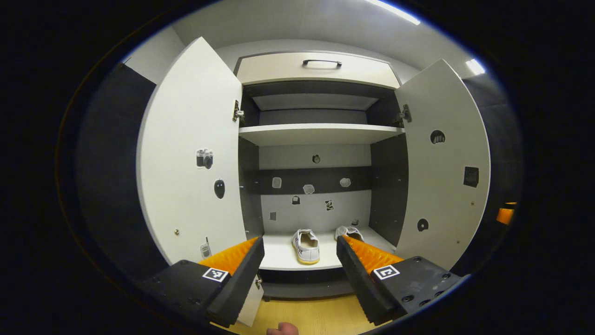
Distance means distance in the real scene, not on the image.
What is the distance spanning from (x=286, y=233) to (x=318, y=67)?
71.6 centimetres

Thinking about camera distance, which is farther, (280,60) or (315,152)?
(315,152)

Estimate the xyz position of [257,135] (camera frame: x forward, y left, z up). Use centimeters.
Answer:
(40.4, 11.3, 11.0)

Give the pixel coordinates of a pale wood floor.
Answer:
(316, 316)

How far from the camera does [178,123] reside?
147 millimetres

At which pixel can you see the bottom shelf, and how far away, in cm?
[283,255], 41.2 cm

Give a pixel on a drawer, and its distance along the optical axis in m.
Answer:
(316, 69), 0.340 m

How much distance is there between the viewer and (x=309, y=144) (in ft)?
1.99

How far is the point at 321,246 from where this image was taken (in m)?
0.46

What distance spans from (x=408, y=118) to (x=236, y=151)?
0.46 metres

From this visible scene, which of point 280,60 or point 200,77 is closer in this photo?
point 200,77

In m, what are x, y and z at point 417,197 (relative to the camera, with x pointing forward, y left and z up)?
(0.275, -0.300, -0.080)

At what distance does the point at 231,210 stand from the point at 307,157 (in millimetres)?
392

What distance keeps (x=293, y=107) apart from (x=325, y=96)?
160 millimetres

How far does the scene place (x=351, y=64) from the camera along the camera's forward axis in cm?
33.4

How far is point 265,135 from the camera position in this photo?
1.336ft

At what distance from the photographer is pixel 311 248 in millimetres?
372

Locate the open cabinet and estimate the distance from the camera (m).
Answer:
(316, 134), 0.423 m

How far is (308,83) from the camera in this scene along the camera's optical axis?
14.44 inches

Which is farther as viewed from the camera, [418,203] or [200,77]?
[418,203]

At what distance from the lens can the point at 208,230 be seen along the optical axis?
20.2 centimetres
